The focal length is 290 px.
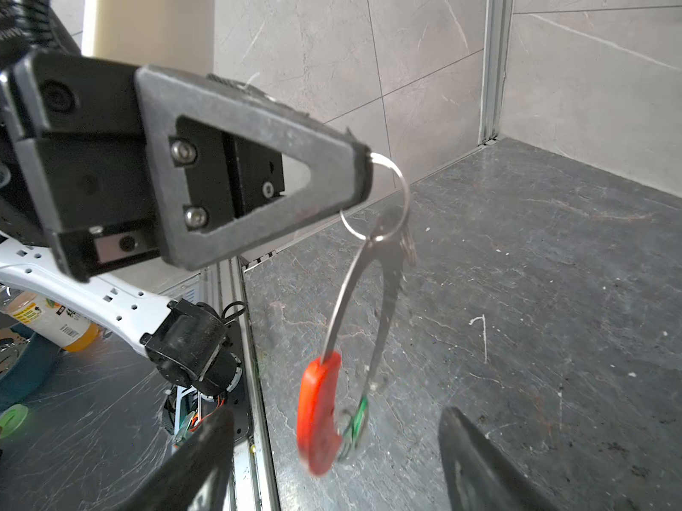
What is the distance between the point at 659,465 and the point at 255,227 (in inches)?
16.14

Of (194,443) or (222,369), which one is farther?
(222,369)

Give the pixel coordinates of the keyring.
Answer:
(391, 283)

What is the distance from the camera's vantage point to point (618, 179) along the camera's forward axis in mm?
516

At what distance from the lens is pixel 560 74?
57.0cm

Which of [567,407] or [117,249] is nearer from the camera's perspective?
[117,249]

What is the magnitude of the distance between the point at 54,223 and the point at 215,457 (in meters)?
0.085

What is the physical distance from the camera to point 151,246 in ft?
0.391

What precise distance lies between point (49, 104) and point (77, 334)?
69.4cm

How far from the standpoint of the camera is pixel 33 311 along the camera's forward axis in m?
0.517

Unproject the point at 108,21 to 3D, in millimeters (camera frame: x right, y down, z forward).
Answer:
(-81, -77, 100)

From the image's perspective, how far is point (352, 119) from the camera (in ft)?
2.097

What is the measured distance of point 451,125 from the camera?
739mm

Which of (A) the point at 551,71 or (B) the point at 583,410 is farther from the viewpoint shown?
(A) the point at 551,71

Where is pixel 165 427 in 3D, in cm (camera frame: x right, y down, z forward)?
(-26.0, 23.8, 42.1)

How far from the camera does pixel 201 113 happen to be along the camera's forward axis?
3.53 inches

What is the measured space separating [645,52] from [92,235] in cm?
71.6

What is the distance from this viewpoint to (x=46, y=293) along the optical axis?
32.9cm
